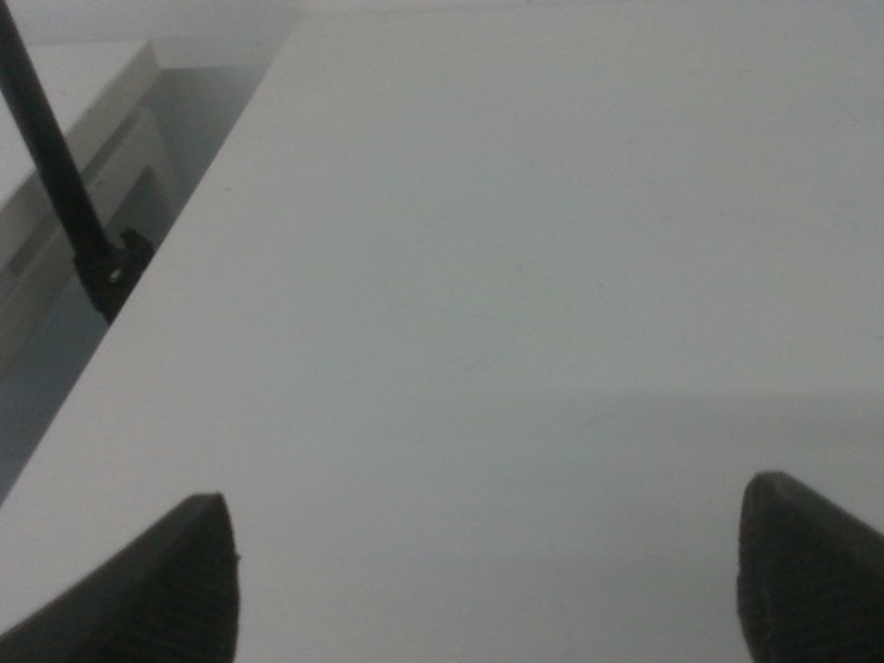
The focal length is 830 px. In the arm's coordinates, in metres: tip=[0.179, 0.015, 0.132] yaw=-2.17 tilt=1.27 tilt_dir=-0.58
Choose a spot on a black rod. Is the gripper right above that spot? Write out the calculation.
Black rod: pixel (45, 139)
Going straight down, the gripper lands: below the image
Error right in the image ≈ -0.223 m
Error up in the image ≈ 0.323 m
Image right, in the arm's axes = (cos(yaw), sin(yaw)) = (cos(-2.17), sin(-2.17)) = (-0.564, -0.826)
Image up, in the arm's axes = (-sin(yaw), cos(yaw)) = (0.826, -0.564)
Move = error right · image right + error up · image up = -0.223 · (-0.564, -0.826) + 0.323 · (0.826, -0.564) = (0.393, 0.002) m
New position = tip + move = (0.179, 0.015) + (0.393, 0.002) = (0.572, 0.017) m
Length of the move = √(0.393² + 0.002²) = 0.393 m
Lined up (within 0.02 m)? 0.393 ≥ 0.02, so no
